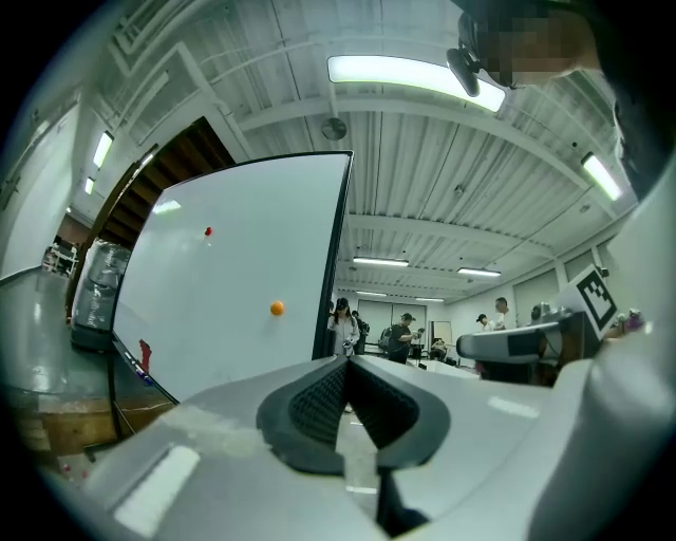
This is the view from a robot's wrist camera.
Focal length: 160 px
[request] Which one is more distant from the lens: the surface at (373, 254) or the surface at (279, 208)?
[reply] surface at (373, 254)
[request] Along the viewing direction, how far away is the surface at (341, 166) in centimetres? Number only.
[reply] 44.1
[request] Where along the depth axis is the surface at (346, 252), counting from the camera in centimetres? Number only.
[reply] 336.6
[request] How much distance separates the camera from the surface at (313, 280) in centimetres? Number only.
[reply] 32.2
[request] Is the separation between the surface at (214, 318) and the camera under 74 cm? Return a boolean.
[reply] True
